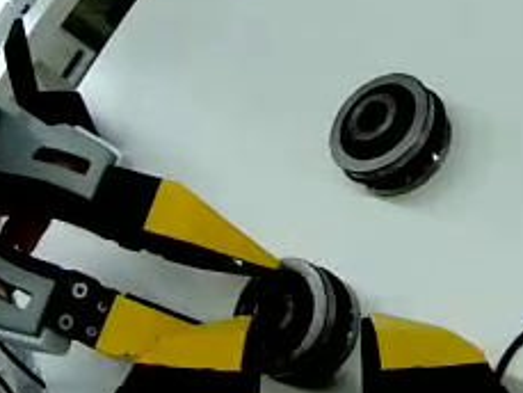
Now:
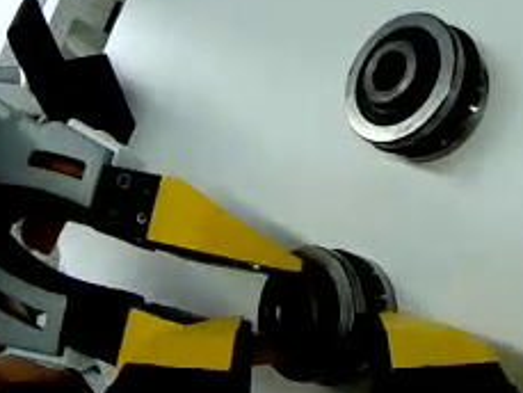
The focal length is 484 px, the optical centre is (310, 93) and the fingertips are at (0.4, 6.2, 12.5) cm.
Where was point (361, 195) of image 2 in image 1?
[332, 219]
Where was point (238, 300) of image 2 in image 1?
[216, 300]
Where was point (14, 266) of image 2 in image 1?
[2, 249]
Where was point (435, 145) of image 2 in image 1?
[400, 181]
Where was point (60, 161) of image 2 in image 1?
[65, 157]
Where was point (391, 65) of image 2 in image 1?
[375, 111]
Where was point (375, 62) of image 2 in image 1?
[361, 108]
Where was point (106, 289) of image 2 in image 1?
[92, 279]
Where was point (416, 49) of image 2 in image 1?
[397, 101]
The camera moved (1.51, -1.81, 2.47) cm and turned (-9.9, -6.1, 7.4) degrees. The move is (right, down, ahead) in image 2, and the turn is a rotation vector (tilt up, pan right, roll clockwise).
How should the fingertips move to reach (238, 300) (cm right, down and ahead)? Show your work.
Same point in image 1: (216, 300)
Lens distortion: too large to triangulate
Depth by eye: about 18.1 cm
Right of the camera: about -2.9 cm
Down from the camera: about 8.3 cm
From the fingertips = (right, down, depth) - fingertips = (-2.9, 8.3, 18.1) - (0.4, 6.2, 12.5) = (-3.3, 2.1, 5.6) cm
Between the fingers? no
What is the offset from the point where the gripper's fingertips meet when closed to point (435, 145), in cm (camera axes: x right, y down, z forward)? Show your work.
Same point in image 1: (400, 181)
Lens distortion: small
Corrected for the turn = (400, 181) rotated by (9.9, 6.1, -7.4) degrees = (458, 82)
Shift in y = 82 - 145 = -63 px
Pixels from centre = 82 - 93 = -11 px
Depth = (focal length * move down - pixels from centre * move ahead) / shift = (484 * (-1.81) - (-11) * 2.47) / (-63) = (-876.04 - (-27.17)) / (-63) = -848.87 / (-63) = 13.5 cm
Right of the camera = (x - centre x) * depth / focal length = (435 - 310) * 13.5 / 484 = 3.5 cm
Down from the camera = (y - centre y) * depth / focal length = (145 - 93) * 13.5 / 484 = 1.5 cm
From the fingertips = (right, down, depth) - fingertips = (3.5, 1.5, 13.5) - (0.4, 6.2, 12.5) = (3.1, -4.7, 1.0) cm
Between the fingers? no
